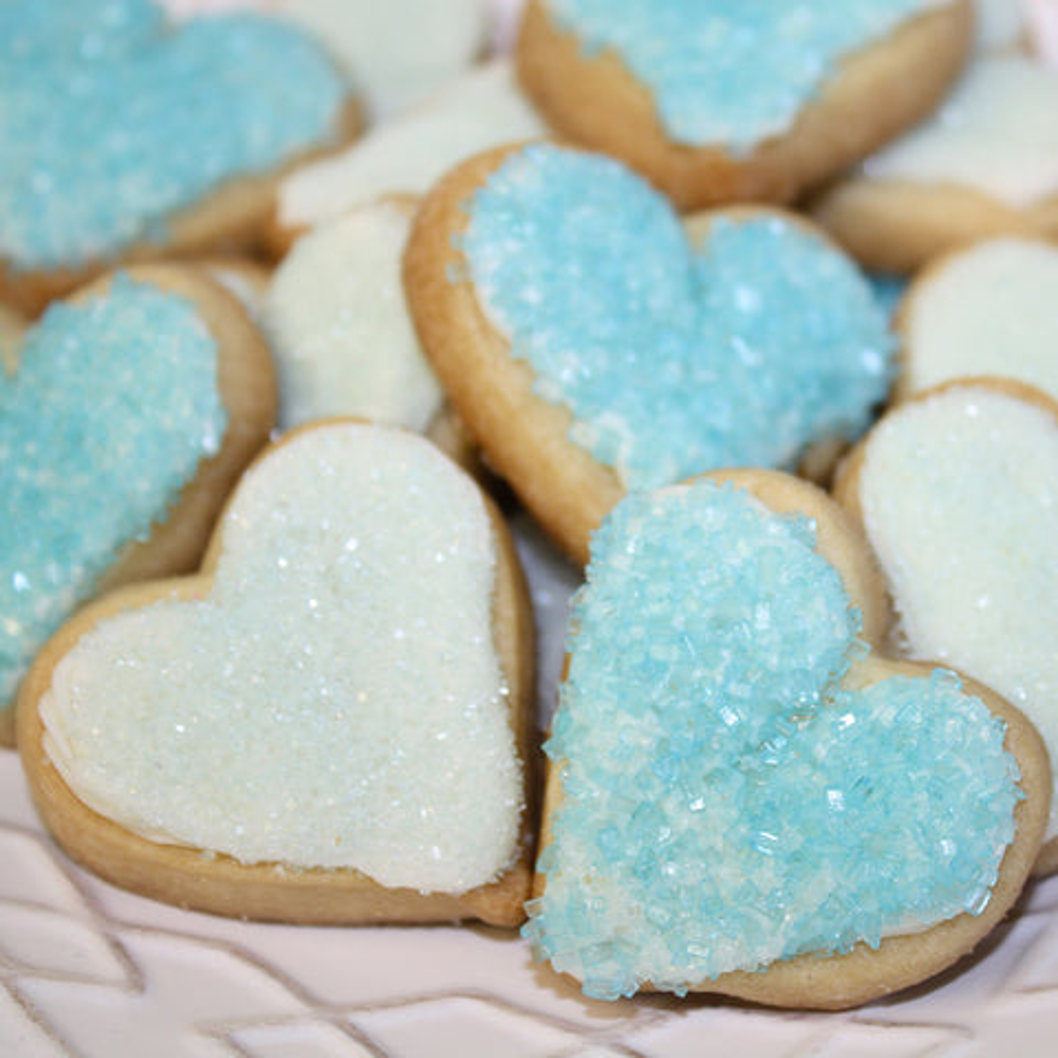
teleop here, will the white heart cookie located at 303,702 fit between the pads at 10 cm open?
yes

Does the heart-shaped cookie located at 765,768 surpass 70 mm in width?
no

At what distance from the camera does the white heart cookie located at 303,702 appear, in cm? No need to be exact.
roughly 21 cm

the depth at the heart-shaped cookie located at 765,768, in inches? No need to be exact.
roughly 8 in

